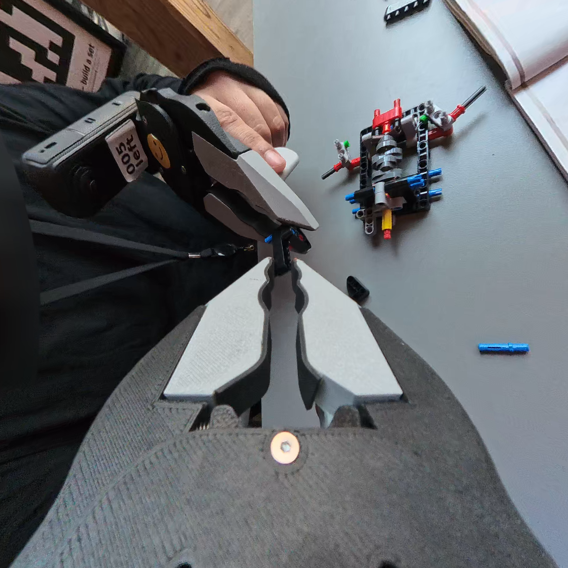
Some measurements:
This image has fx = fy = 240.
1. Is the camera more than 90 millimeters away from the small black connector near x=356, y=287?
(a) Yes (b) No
a
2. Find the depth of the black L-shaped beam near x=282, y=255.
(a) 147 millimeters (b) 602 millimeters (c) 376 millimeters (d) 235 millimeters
a
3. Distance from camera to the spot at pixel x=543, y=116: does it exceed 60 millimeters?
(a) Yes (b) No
a
